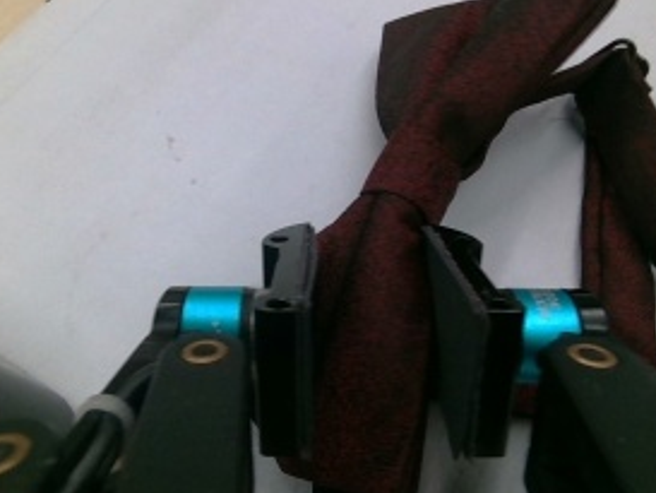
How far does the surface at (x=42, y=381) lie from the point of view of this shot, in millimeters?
119 millimeters
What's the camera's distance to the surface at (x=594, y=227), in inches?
4.5 inches
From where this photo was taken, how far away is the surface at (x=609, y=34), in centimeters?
14.7 centimeters
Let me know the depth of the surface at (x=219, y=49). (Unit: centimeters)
16.6 centimeters
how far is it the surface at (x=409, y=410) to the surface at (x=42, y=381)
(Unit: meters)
0.088 meters
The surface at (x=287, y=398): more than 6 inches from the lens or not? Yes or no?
No
